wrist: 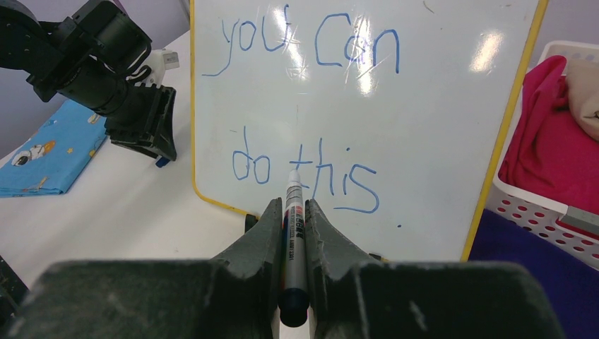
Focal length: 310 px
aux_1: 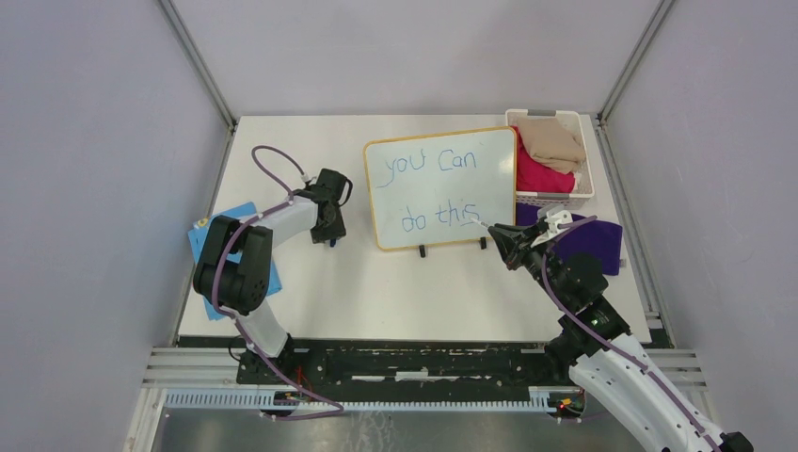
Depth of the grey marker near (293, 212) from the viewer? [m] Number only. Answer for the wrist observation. 0.142
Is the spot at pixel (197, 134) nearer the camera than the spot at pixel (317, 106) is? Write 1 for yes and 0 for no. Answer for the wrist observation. 0
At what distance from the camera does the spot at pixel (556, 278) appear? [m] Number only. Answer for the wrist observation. 0.294
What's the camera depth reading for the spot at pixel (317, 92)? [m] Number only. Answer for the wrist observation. 0.313
